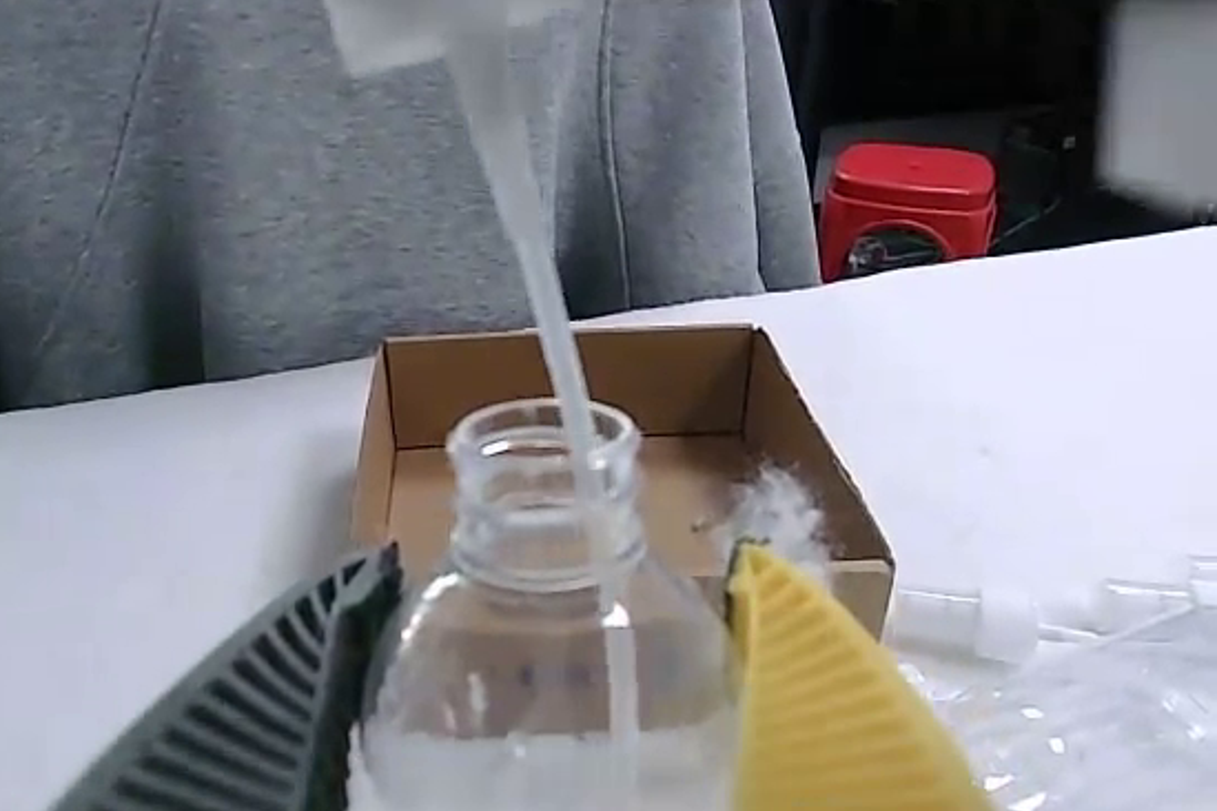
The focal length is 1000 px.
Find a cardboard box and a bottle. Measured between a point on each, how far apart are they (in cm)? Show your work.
Cardboard box: at (712, 397), depth ≈ 44.7 cm
Bottle: at (499, 794), depth ≈ 10.7 cm
Difference across the image ≈ 9.8 cm
Depth difference = 44.7 - 10.7 = 34.0 cm
Straight-line distance = sqrt(difference across the image^2 + depth difference^2) = sqrt(9.8^2 + 34.0^2) = 35.4 cm
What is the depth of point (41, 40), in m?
0.440
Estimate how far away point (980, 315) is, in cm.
52.4
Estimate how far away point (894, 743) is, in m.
0.093
